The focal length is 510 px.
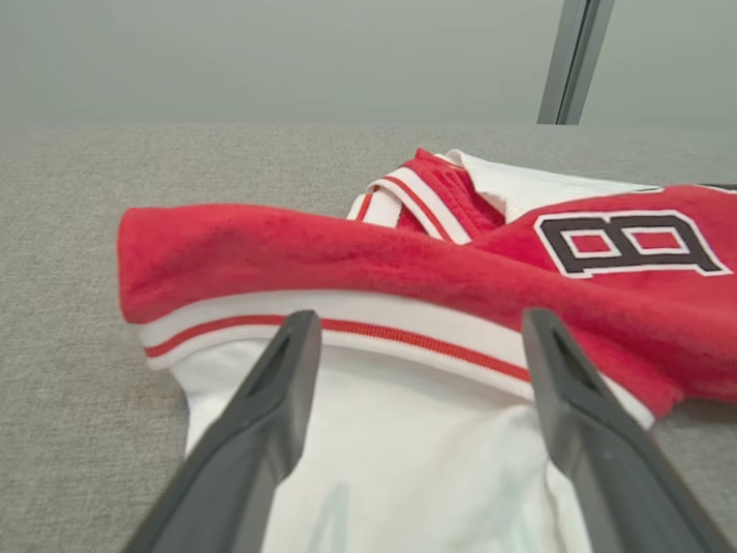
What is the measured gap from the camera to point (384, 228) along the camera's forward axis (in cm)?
15.0

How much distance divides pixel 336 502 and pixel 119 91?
2.148ft

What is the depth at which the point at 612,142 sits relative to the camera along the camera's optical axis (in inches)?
13.82

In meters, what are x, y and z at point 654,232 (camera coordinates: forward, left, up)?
(0.179, -0.108, 0.017)

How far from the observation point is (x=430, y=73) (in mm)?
650

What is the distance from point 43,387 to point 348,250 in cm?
11.9

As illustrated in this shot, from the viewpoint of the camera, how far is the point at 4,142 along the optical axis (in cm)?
36.5

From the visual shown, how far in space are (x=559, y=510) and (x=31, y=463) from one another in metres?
0.16

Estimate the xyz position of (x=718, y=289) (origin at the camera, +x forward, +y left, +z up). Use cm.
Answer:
(16.4, -12.3, -0.5)

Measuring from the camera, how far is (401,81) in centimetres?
65.6

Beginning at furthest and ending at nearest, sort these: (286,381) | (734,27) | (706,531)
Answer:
(734,27), (286,381), (706,531)

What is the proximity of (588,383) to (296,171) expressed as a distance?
25.4cm

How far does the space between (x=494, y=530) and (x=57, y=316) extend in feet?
0.59

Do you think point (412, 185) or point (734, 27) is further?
point (734, 27)

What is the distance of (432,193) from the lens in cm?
24.8

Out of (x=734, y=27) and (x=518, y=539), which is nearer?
(x=518, y=539)

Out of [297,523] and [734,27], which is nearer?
[297,523]

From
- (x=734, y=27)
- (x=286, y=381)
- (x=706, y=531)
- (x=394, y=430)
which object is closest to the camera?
(x=706, y=531)

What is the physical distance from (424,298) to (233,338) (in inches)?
2.27

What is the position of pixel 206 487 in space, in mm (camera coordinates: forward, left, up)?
(68, 21, -28)

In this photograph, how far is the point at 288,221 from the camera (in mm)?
145

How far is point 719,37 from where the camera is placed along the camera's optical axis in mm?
626

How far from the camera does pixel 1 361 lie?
194 mm
